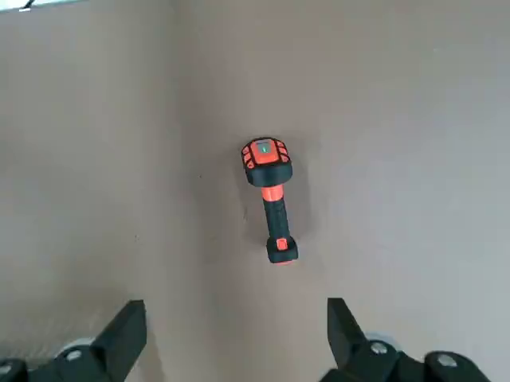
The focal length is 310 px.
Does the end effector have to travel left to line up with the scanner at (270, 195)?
no
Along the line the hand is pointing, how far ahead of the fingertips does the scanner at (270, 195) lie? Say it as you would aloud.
thirty centimetres
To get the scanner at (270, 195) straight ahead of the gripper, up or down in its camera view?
up
